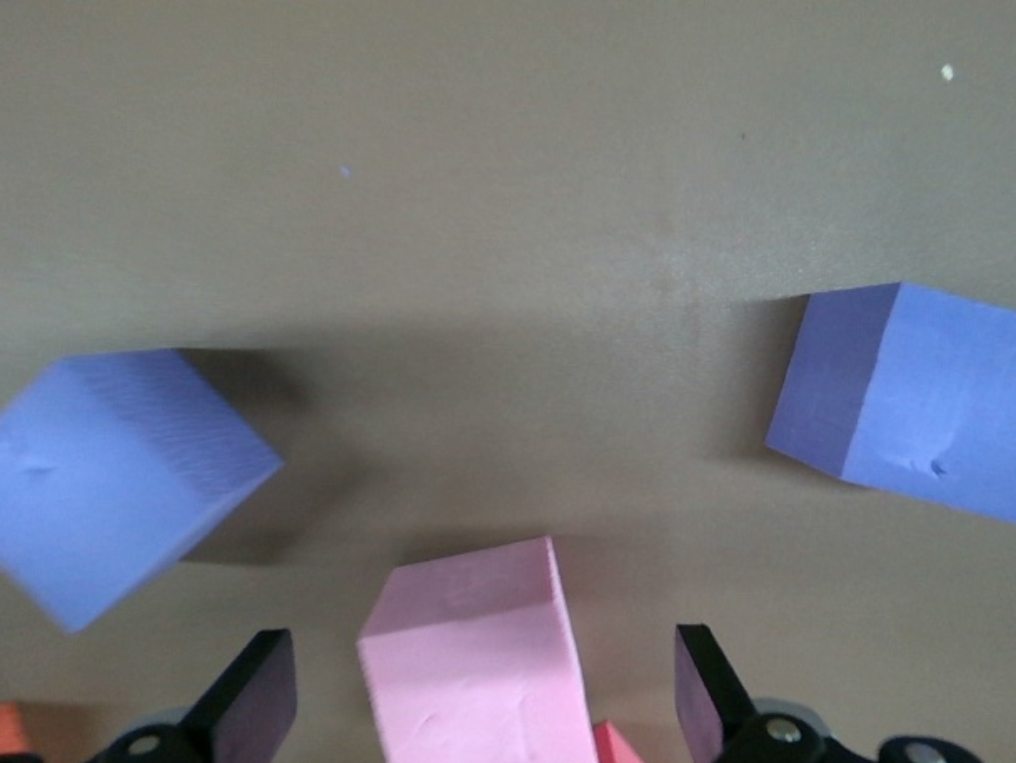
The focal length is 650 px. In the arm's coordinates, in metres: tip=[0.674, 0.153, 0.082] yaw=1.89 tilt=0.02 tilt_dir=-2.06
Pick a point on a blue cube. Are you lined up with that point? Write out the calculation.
Blue cube: pixel (918, 393)
Where the gripper would land: (500, 541)
Error right in the image ≈ 0.125 m
Error up in the image ≈ 0.059 m
Image right, in the arm's axes = (cos(yaw), sin(yaw)) = (cos(1.89), sin(1.89)) = (-0.314, 0.949)
Image up, in the arm's axes = (-sin(yaw), cos(yaw)) = (-0.949, -0.314)
Move = error right × image right + error up × image up = 0.125 × (-0.314, 0.949) + 0.059 × (-0.949, -0.314) = (-0.095, 0.100) m
New position = tip + move = (0.674, 0.153) + (-0.095, 0.100) = (0.579, 0.253) m
Distance to move = √((-0.095)² + 0.100²) = 0.138 m
Lined up (within 0.02 m)? 0.138 ≥ 0.02, so no
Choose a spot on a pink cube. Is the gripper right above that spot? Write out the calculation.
Pink cube: pixel (466, 646)
Where the gripper would land: (500, 541)
Error right in the image ≈ -0.008 m
Error up in the image ≈ -0.015 m
Image right, in the arm's axes = (cos(yaw), sin(yaw)) = (cos(1.89), sin(1.89)) = (-0.314, 0.949)
Image up, in the arm's axes = (-sin(yaw), cos(yaw)) = (-0.949, -0.314)
Move = error right × image right + error up × image up = -0.008 × (-0.314, 0.949) + (-0.015) × (-0.949, -0.314) = (0.017, -0.003) m
New position = tip + move = (0.674, 0.153) + (0.017, -0.003) = (0.691, 0.150) m
Distance to move = √(0.017² + (-0.003)²) = 0.017 m
Lined up (within 0.02 m)? 0.017 < 0.02, so yes
